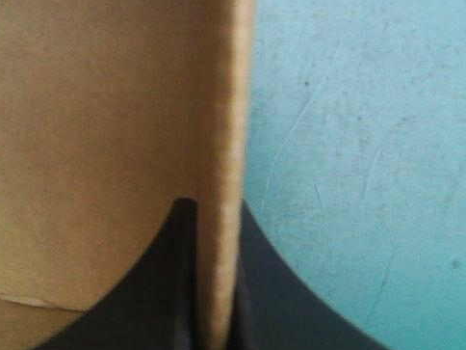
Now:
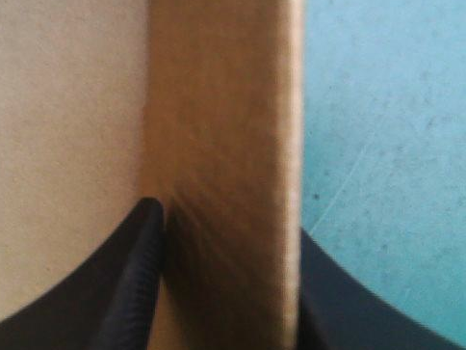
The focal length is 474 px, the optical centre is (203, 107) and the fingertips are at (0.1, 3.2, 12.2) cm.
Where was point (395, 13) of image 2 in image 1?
out of view
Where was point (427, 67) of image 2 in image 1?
out of view
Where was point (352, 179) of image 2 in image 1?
[333, 69]
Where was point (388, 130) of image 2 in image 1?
[356, 31]
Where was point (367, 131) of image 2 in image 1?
[341, 32]
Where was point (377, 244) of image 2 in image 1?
[355, 117]
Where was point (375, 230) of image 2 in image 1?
[352, 107]
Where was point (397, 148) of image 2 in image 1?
[363, 43]
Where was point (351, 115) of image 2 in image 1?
[330, 20]
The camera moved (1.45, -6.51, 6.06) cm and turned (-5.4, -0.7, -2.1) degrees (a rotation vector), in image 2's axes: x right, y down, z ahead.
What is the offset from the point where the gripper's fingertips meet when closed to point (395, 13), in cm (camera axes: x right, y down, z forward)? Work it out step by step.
Match in image 1: out of view, so can't triangulate
Depth by eye ≈ 16.4 cm
Right of the camera = (x - centre x) × depth / focal length = (395 - 203) × 16.4 / 474 = 6.6 cm
Down from the camera = (y - centre y) × depth / focal length = (13 - 107) × 16.4 / 474 = -3.3 cm
From the fingertips = (right, down, depth) - fingertips = (6.6, -3.3, 16.4) - (0.1, 3.2, 12.2) = (6.5, -6.5, 4.2) cm
Would the fingertips close on that exact spot? no
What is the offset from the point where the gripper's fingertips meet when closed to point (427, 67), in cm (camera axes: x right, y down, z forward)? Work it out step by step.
Match in image 1: out of view, so can't triangulate
Depth by eye ≈ 16.6 cm
Right of the camera = (x - centre x) × depth / focal length = (427 - 203) × 16.6 / 474 = 7.8 cm
Down from the camera = (y - centre y) × depth / focal length = (67 - 107) × 16.6 / 474 = -1.4 cm
From the fingertips = (right, down, depth) - fingertips = (7.8, -1.4, 16.6) - (0.1, 3.2, 12.2) = (7.7, -4.6, 4.4) cm
Would the fingertips close on that exact spot? no
